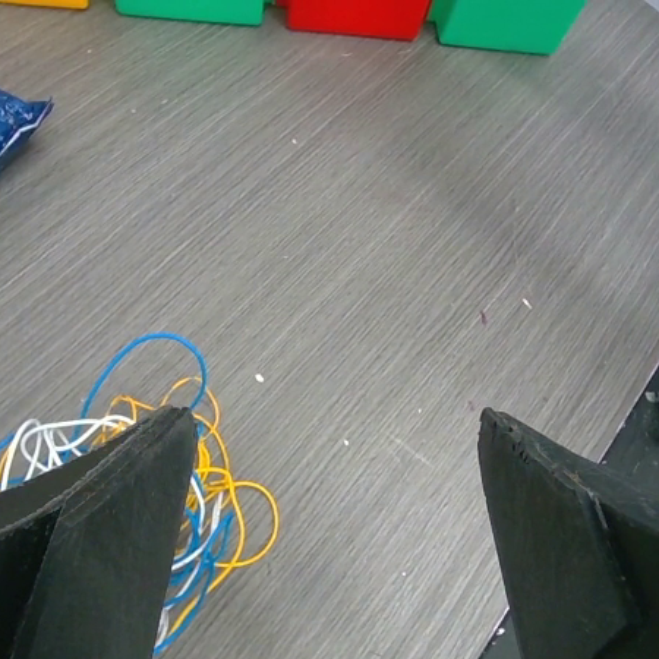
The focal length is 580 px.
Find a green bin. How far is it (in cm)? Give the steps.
Position in the image: (501, 25)
Edges: (437, 27), (570, 27)
Size in the image = 570 - 437 = 133 px
Physical size ≈ 10.6 cm
Distance = focal length * physical size / size in the image = 580 * 10.6 / 133 = 46.2 cm
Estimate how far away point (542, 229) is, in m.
0.412
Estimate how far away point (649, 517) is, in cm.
7.8
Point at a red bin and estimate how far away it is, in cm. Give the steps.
Position in the image: (391, 22)
Edges: (287, 20), (423, 20)
Size in the image = 423 - 287 = 136 px
Physical size ≈ 10.2 cm
Distance = focal length * physical size / size in the image = 580 * 10.2 / 136 = 43.5 cm
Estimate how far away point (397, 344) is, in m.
0.357
